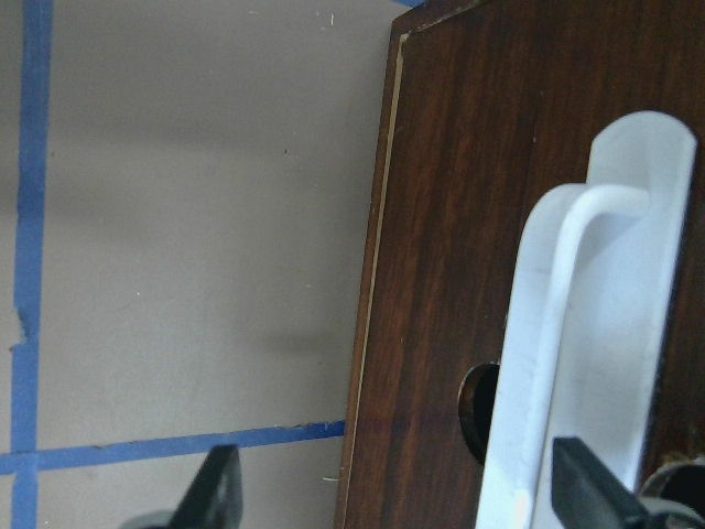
Q: At what distance from the camera does the spot at [642, 85] appear in cm?
A: Around 14.6 centimeters
Q: For the spot at [378, 29] and the spot at [116, 226], which is farther from the camera?
A: The spot at [378, 29]
Q: please estimate depth for the spot at [291, 401]
Answer in cm.
A: Around 28.3 centimeters
Q: Tell me the distance from the viewpoint to the spot at [161, 368]. Answer in cm.
A: Around 24.8 centimeters
Q: quick check: the spot at [503, 197] or the spot at [370, 151] closer to cam?
A: The spot at [503, 197]
Q: Find the real distance, not the image one, between the spot at [291, 401] and the spot at [503, 197]. Answer in cm.
A: Around 16.5 centimeters
